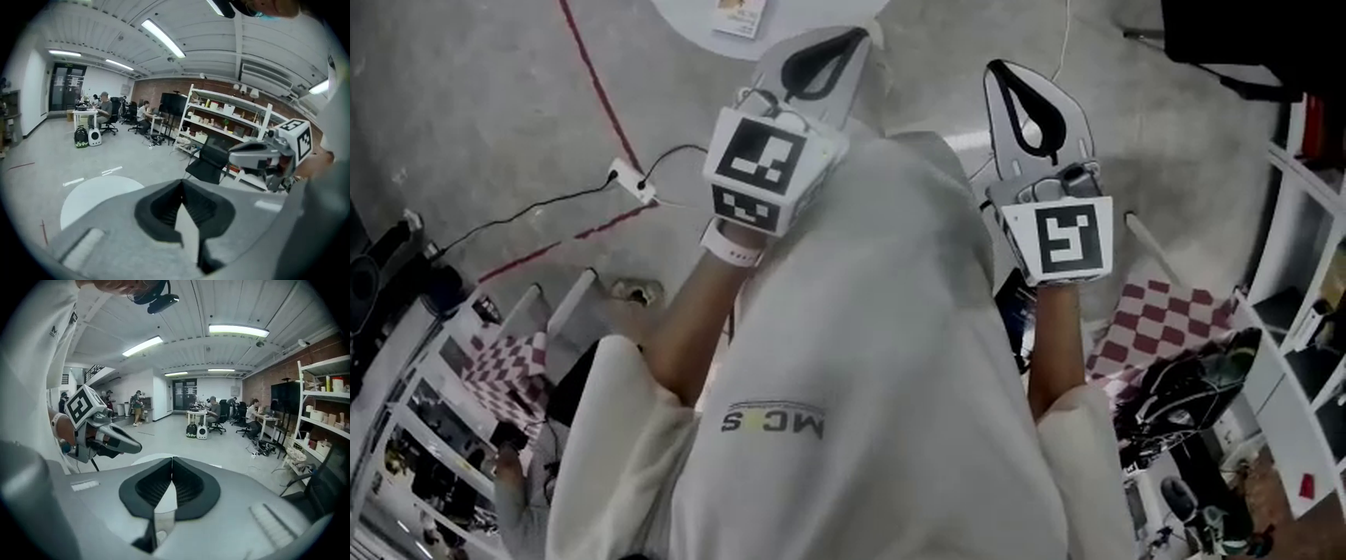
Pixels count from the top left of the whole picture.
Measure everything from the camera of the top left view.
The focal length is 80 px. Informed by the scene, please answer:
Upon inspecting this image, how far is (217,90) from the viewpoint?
88.49 inches

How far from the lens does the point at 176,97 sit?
2563 mm

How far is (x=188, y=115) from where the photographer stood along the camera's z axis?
89.81 inches

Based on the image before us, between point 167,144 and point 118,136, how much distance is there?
1.58 metres

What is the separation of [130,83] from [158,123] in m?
3.43

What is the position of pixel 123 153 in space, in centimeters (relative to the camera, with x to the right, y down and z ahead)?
(-116.8, 31.3, 158.1)

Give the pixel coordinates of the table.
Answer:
(90, 196)

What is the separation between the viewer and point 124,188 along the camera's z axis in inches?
14.51

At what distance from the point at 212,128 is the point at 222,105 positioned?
860 millimetres

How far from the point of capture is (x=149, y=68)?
308.4 cm

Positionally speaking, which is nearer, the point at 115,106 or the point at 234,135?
the point at 234,135

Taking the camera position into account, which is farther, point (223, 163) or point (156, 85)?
point (156, 85)

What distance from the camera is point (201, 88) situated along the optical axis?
2508 mm

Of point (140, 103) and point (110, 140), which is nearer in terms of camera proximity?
point (110, 140)

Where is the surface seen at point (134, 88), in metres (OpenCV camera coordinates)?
(-2.724, -3.197, 4.376)

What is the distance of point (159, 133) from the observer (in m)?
3.42

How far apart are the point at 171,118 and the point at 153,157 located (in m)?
1.83

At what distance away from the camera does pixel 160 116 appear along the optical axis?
3232 mm
